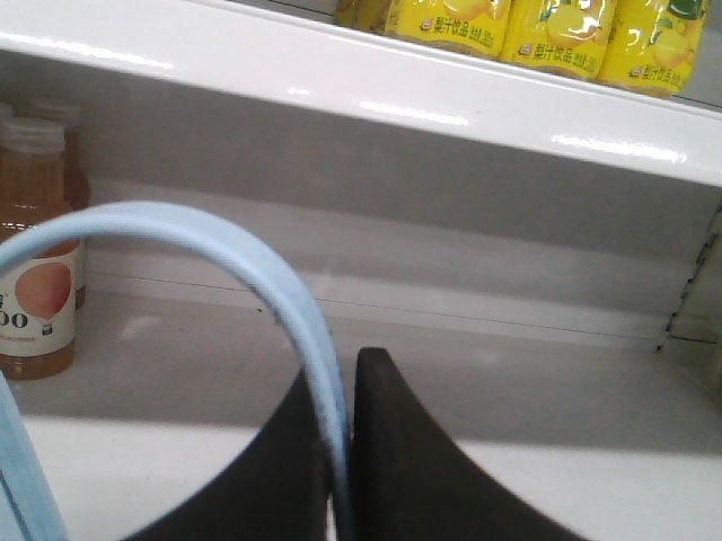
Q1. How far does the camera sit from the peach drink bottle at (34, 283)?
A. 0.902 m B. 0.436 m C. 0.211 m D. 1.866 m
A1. B

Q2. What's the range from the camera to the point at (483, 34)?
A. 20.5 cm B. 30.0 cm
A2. B

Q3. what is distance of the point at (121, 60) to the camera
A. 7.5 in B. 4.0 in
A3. A

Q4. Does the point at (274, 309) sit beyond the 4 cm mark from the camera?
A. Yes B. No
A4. A

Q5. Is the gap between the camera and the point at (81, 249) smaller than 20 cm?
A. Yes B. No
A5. B

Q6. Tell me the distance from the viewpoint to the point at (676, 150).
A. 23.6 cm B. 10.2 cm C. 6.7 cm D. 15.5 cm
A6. A

